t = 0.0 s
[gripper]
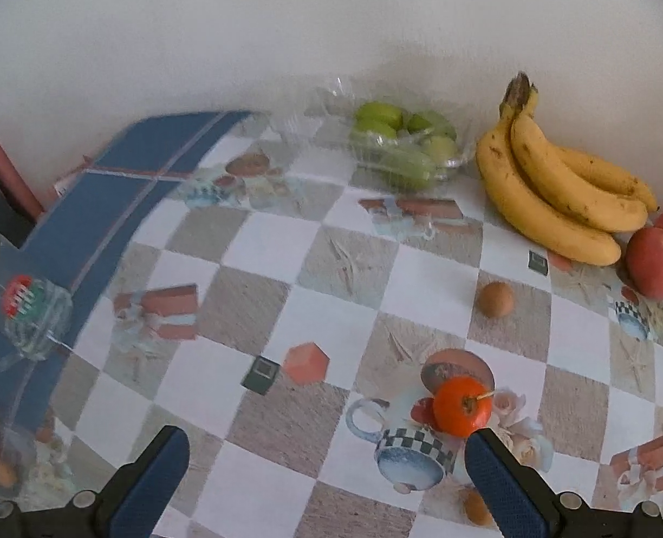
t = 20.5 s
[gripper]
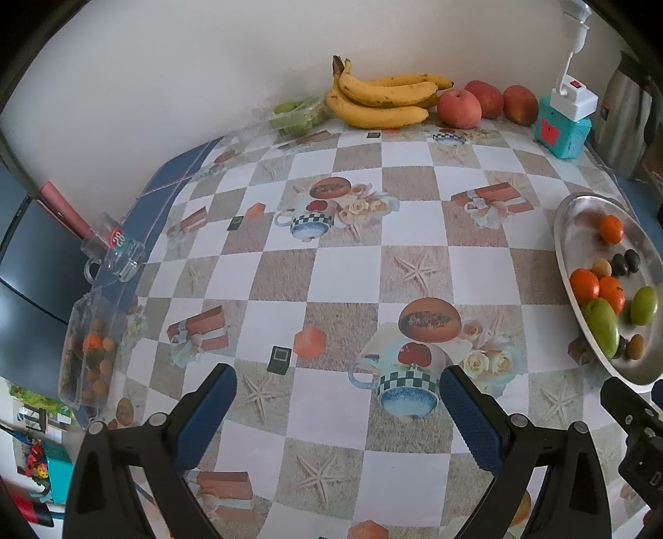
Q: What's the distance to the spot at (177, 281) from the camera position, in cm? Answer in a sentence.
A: The spot at (177, 281) is at a depth of 30.3 cm.
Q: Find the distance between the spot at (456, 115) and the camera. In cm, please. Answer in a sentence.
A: The spot at (456, 115) is at a depth of 28.5 cm.
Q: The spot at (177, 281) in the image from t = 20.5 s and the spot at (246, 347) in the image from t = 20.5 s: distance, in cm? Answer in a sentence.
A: The direct distance between the spot at (177, 281) in the image from t = 20.5 s and the spot at (246, 347) in the image from t = 20.5 s works out to 16.5 cm.
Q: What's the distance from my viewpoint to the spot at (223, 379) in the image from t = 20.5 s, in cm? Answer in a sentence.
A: The camera depth at the spot at (223, 379) in the image from t = 20.5 s is 9.4 cm.
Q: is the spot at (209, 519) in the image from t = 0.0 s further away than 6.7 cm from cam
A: yes
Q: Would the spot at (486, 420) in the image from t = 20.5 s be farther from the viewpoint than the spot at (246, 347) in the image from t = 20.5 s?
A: no
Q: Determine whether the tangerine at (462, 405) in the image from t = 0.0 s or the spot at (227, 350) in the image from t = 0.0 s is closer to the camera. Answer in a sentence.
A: The tangerine at (462, 405) in the image from t = 0.0 s and the spot at (227, 350) in the image from t = 0.0 s differ in depth, and the closer of them is the tangerine at (462, 405) in the image from t = 0.0 s.
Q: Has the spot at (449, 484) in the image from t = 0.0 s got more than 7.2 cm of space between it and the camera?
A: yes
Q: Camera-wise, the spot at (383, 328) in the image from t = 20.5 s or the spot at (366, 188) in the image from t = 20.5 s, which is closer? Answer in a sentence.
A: Depth-wise, of the spot at (383, 328) in the image from t = 20.5 s and the spot at (366, 188) in the image from t = 20.5 s, the nearer is the spot at (383, 328) in the image from t = 20.5 s.
